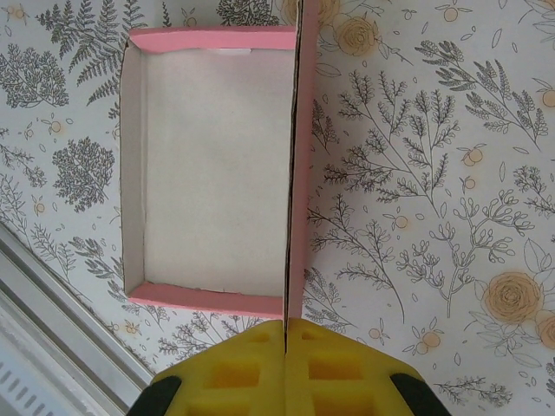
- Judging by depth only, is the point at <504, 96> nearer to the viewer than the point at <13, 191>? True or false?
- true
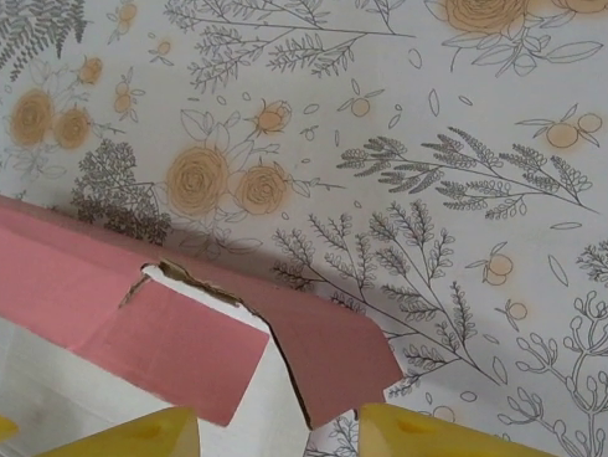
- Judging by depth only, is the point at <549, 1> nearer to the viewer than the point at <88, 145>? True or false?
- true
